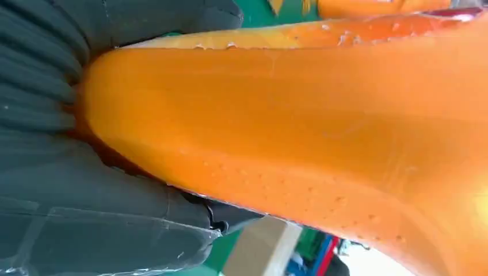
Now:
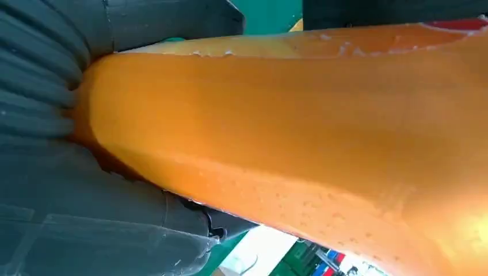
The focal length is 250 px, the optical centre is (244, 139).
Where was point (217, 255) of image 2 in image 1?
hidden
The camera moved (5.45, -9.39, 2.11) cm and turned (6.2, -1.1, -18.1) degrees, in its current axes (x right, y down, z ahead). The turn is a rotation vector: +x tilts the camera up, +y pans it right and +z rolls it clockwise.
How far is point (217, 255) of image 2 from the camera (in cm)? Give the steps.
Match in image 1: hidden, so can't triangulate
Depth ≈ 60.4 cm
